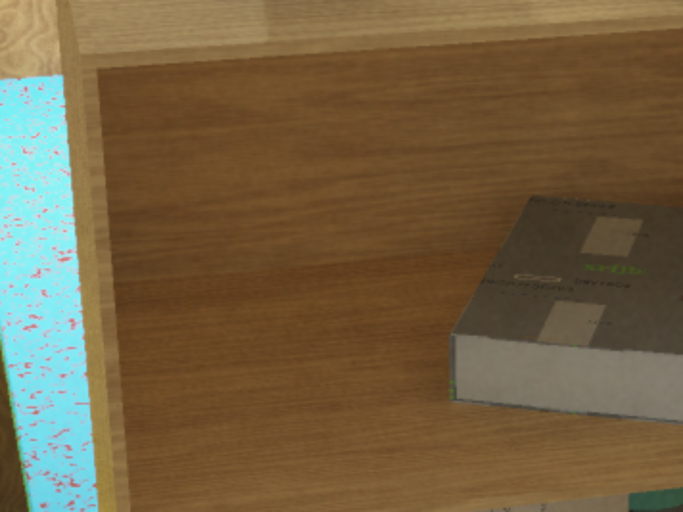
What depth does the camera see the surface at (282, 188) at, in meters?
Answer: 1.098
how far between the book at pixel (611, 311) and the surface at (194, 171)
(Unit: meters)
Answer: 0.235
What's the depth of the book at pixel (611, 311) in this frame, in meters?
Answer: 0.969
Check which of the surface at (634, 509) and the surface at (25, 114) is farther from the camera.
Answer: surface at (25, 114)
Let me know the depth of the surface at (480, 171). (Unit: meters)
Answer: 1.112
